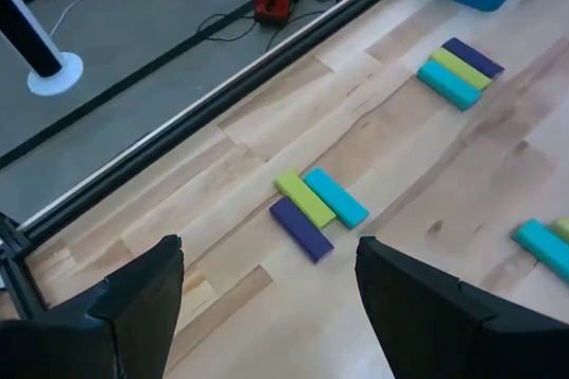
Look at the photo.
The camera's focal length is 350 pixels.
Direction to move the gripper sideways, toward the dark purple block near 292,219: right.
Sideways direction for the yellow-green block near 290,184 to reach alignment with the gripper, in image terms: left.
